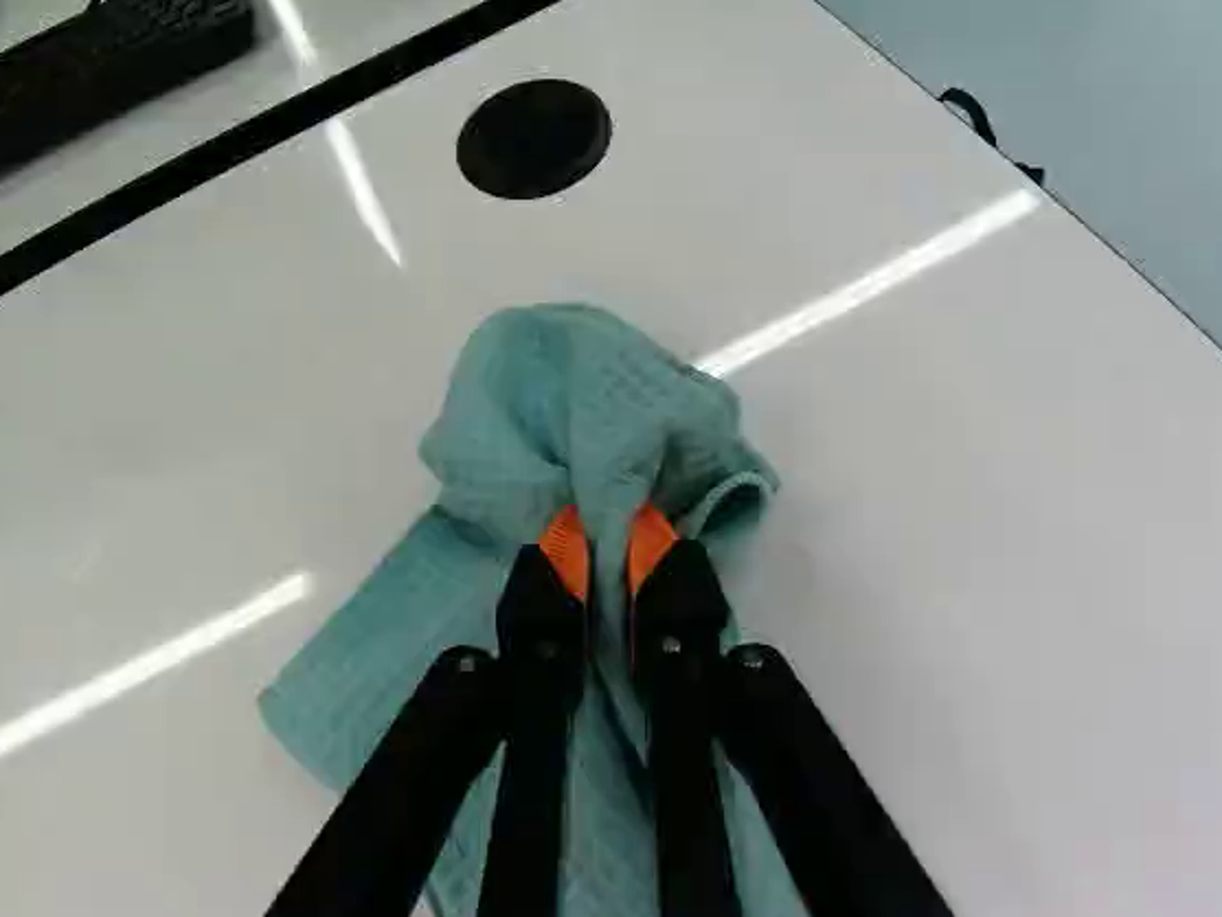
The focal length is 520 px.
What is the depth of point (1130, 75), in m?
1.188
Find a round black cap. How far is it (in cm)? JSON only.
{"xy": [532, 141], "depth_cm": 29.6}
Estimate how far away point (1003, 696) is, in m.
0.179
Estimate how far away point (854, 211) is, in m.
0.255
